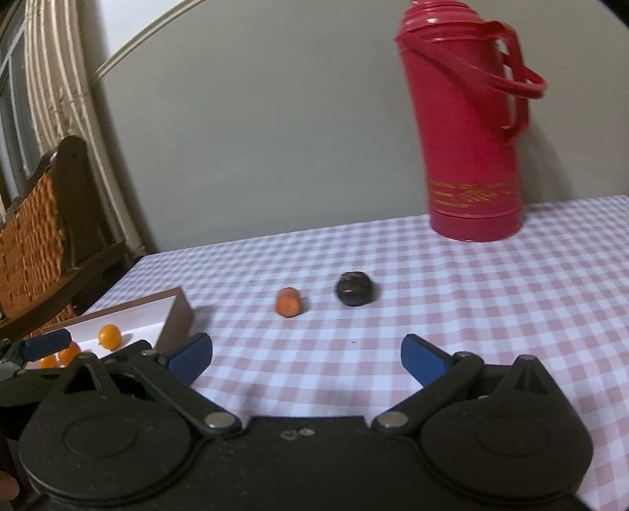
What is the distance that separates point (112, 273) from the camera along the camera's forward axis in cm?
63.3

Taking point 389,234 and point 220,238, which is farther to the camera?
point 220,238

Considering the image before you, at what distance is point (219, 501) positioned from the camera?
0.03 metres

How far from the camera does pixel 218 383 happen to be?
0.820 ft

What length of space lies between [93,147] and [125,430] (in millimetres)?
814

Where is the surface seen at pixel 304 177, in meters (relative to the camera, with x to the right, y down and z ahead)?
(-0.005, -0.164, 0.529)

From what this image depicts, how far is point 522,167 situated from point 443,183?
0.687ft

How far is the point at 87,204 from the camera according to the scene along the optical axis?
0.60 m

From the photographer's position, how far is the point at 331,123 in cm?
46.4

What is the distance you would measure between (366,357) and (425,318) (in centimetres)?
6.9

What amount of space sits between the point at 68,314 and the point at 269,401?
0.66m

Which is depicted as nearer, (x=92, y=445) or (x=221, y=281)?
(x=92, y=445)

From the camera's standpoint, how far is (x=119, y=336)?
33.5 centimetres

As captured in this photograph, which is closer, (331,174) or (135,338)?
(135,338)

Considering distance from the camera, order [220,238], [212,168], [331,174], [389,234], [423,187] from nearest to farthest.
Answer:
1. [389,234]
2. [423,187]
3. [331,174]
4. [212,168]
5. [220,238]

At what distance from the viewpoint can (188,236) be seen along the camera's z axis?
686 mm

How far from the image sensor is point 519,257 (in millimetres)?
286

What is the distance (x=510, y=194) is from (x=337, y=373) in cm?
31.1

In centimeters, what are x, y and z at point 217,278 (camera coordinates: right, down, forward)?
(-14.4, 2.0, 45.8)

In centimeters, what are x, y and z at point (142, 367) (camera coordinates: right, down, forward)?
(-5.0, 3.1, 7.5)

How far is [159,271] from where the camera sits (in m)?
0.56

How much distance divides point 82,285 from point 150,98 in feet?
1.50

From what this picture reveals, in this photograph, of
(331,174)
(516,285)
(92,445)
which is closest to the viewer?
(92,445)
